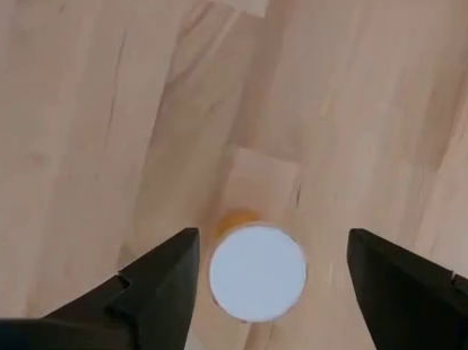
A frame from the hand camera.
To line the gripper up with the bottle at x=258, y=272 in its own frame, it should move 4 millimetres left and 41 millimetres down.
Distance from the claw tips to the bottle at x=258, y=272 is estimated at 61 millimetres.
